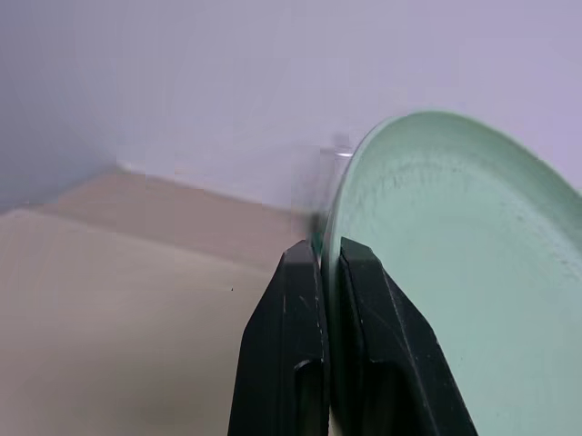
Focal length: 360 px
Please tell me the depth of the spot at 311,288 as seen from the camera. 7.2cm.
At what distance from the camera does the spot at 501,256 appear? 16.9cm.
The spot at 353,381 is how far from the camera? 6.5cm.
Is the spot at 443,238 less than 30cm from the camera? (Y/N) Y.
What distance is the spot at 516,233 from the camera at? 18.2cm.
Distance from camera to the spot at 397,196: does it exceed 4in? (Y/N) Y.
